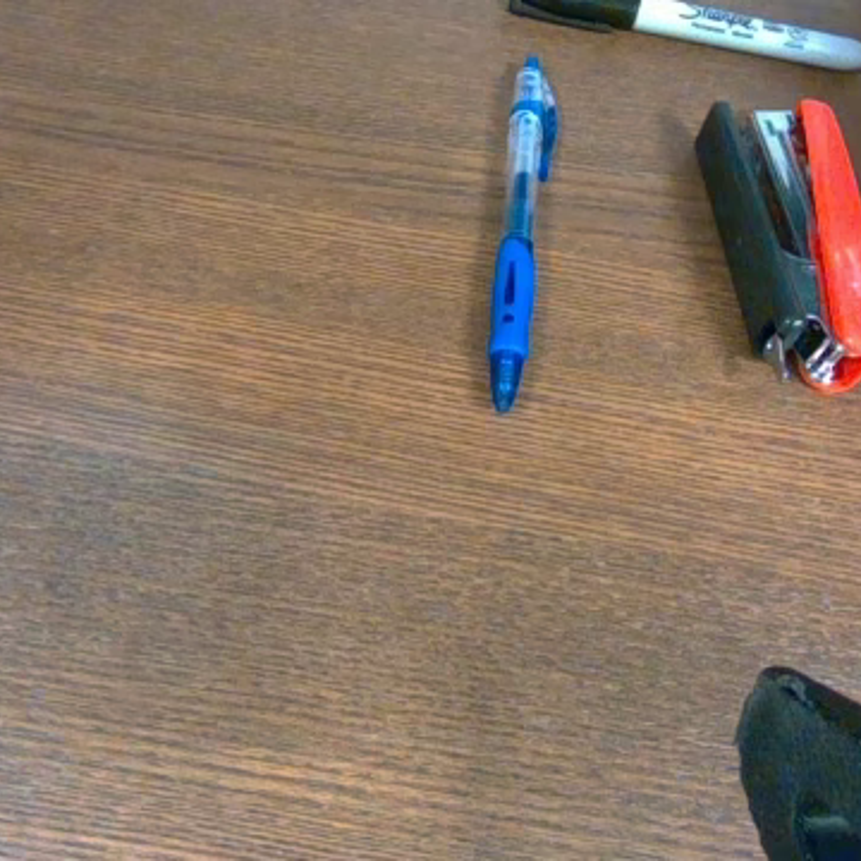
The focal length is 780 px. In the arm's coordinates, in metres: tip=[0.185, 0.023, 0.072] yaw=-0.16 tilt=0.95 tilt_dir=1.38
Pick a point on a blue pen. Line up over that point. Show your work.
Blue pen: at (532, 118)
Where the gripper would land: (351, 769)
Offset right in the picture ~ 0.054 m
Offset up in the picture ~ 0.197 m
Picture right, in the arm's axes = (cos(yaw), sin(yaw)) = (cos(-0.16), sin(-0.16)) = (0.987, -0.159)
Picture up, in the arm's axes = (-sin(yaw), cos(yaw)) = (0.159, 0.987)
Move = offset right * picture right + offset up * picture up = 0.054 * (0.987, -0.159) + 0.197 * (0.159, 0.987) = (0.085, 0.186) m
Goal = tip + move = (0.185, 0.023) + (0.085, 0.186) = (0.270, 0.209) m
Length of the move = sqrt(0.085**2 + 0.186**2) = 0.205 m
Lined up already (within 0.02 m)? 0.205 >= 0.02, so no
